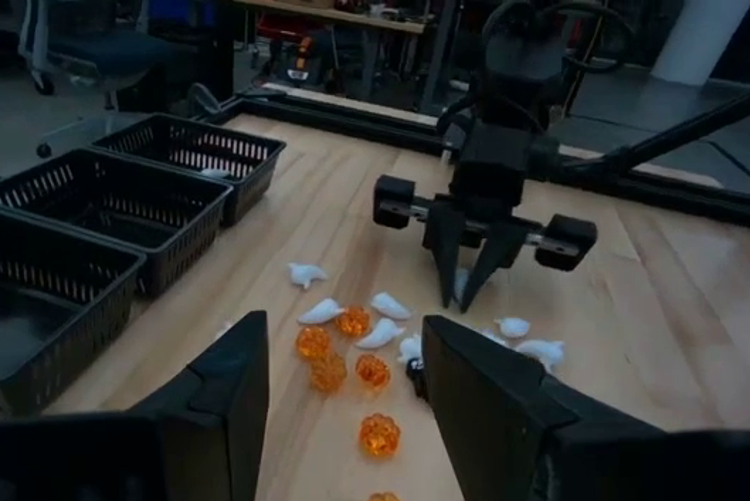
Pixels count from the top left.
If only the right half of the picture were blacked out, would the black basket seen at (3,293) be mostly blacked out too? no
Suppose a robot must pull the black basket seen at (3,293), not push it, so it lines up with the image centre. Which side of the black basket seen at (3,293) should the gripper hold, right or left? right
